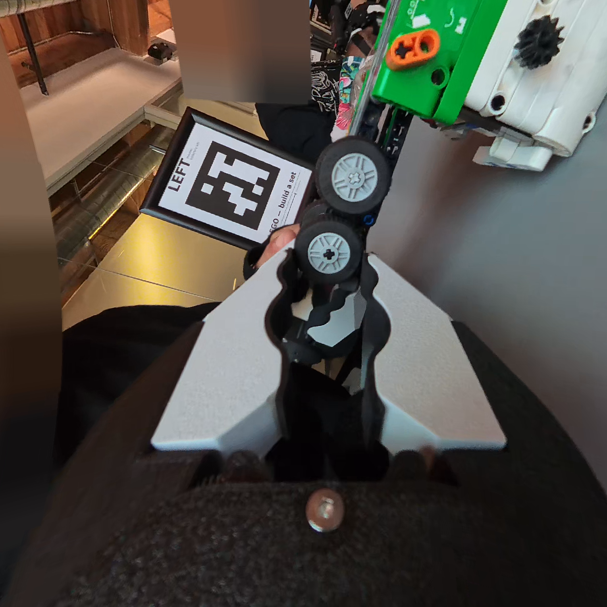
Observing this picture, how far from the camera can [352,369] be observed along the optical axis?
0.499 metres

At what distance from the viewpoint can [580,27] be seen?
0.098 metres

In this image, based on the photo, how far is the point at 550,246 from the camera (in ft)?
0.397

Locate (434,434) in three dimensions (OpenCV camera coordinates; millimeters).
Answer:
(26, 26, 63)

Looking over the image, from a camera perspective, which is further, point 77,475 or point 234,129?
point 234,129

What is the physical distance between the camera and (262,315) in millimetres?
98

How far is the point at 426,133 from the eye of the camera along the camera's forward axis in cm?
30.1

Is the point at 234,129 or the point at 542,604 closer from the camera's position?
the point at 542,604

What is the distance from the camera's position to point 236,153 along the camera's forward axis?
679 mm

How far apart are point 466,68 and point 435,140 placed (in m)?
0.196

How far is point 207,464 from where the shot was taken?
6.4 centimetres

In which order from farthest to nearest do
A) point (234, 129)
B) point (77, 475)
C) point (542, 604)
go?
point (234, 129) > point (77, 475) > point (542, 604)

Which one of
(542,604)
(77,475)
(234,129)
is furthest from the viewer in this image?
(234,129)

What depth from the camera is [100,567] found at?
0.048 m

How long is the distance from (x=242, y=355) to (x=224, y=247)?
2477 mm

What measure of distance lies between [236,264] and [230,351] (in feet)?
7.930

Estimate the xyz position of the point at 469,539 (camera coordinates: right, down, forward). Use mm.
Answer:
(24, 34, 46)

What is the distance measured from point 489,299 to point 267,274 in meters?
0.109

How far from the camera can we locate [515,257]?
0.139m

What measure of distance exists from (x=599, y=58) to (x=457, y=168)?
117 mm

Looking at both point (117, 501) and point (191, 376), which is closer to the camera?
point (117, 501)

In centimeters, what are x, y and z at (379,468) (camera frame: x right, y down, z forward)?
(5.1, 11.0, 21.6)

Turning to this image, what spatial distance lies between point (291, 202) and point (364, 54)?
525mm
